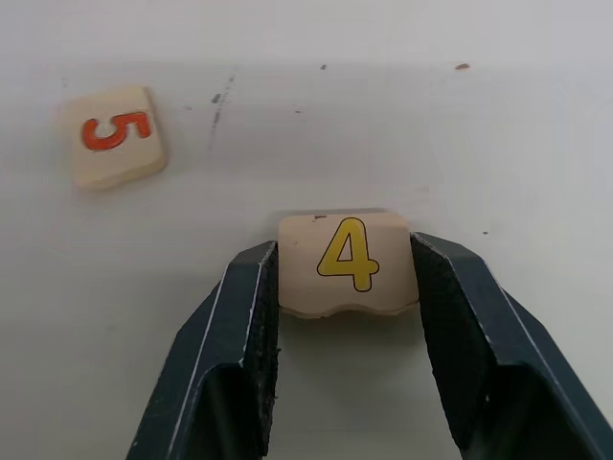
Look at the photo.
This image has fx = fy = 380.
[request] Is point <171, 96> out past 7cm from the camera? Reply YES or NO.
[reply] YES.
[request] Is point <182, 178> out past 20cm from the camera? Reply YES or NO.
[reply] NO.
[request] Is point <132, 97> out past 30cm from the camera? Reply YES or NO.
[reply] NO.
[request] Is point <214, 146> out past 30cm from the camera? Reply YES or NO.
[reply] NO.
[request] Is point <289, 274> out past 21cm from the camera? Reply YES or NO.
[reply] NO.
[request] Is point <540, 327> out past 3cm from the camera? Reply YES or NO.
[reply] YES.
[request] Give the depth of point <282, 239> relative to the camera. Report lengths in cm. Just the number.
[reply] 10.1
